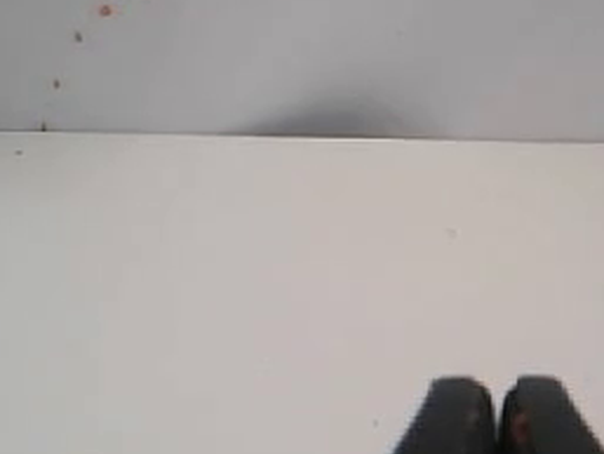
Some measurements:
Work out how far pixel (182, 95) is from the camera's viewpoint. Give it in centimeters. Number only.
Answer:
75.7
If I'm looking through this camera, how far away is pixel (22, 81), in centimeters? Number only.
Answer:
76.4
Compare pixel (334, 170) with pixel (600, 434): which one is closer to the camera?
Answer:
pixel (600, 434)
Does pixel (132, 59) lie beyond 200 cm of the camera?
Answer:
no
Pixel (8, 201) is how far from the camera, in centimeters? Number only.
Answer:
68.4
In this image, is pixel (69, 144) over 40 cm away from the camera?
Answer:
yes
